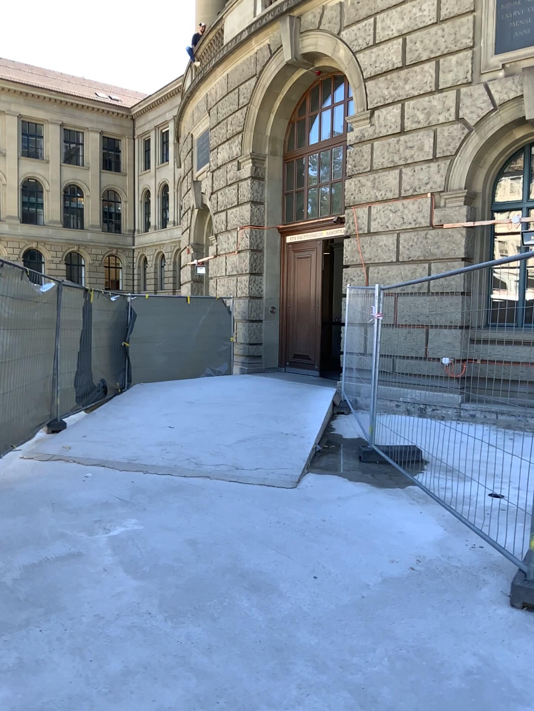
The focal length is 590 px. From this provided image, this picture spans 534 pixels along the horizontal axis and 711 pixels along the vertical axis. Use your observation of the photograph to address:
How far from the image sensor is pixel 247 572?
11.3 ft

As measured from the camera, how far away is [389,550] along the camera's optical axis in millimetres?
3885

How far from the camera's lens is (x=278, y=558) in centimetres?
368

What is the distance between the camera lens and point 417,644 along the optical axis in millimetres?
2752

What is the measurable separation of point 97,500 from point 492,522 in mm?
2951

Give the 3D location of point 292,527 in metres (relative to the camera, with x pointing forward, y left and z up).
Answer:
(4.25, -0.17, -1.25)

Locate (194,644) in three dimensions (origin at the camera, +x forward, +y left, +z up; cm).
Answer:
(267, 33, -132)

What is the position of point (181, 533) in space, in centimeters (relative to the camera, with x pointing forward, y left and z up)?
(407, 60, -124)

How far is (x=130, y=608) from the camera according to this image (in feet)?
9.80

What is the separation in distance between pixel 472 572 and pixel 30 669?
250 centimetres

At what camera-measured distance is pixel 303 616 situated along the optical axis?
2.95m

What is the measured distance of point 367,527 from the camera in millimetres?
4293

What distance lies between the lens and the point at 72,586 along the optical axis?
3.22m

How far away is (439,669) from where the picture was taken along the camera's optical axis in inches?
101
